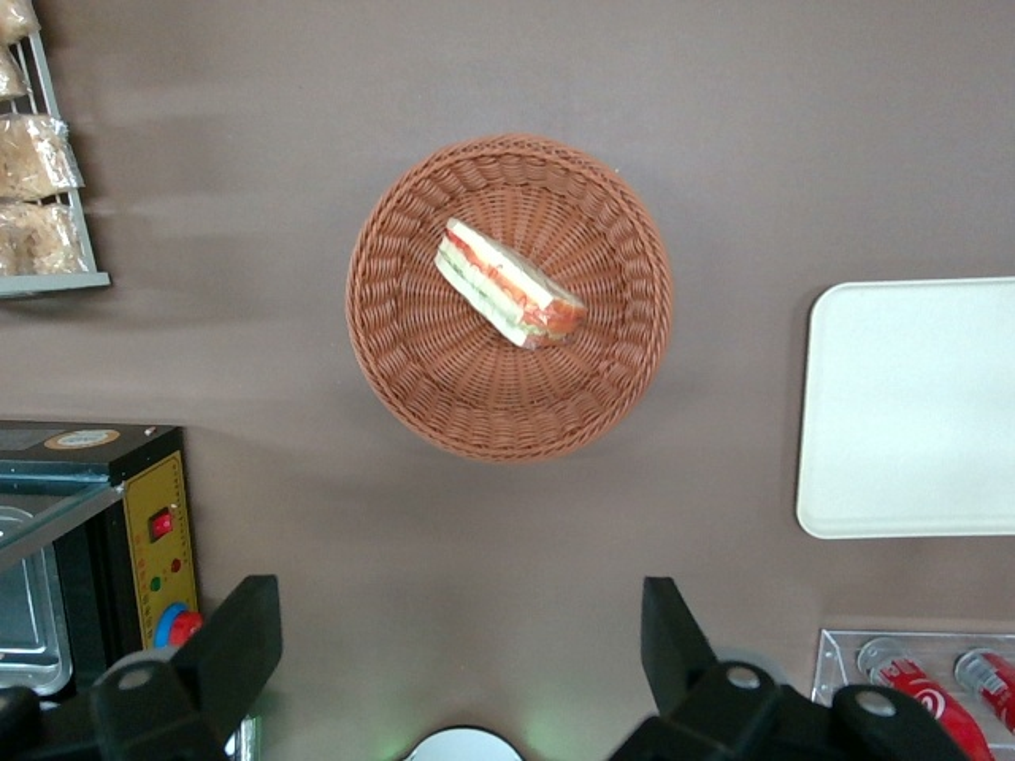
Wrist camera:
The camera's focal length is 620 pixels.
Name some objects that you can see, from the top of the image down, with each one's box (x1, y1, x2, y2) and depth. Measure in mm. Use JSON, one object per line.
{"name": "gray metal rack", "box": [0, 32, 111, 298], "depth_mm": 559}
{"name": "bagged bread", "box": [0, 114, 82, 200], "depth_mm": 540}
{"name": "brown wicker basket", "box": [346, 135, 672, 461], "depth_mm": 611}
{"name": "bagged bread", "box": [0, 203, 87, 274], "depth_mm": 560}
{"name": "bagged bread", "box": [435, 217, 587, 349], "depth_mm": 481}
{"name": "white rectangular tray", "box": [798, 277, 1015, 539], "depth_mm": 618}
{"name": "black toaster oven", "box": [0, 422, 201, 702], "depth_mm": 553}
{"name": "red soda can", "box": [858, 637, 996, 761], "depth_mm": 664}

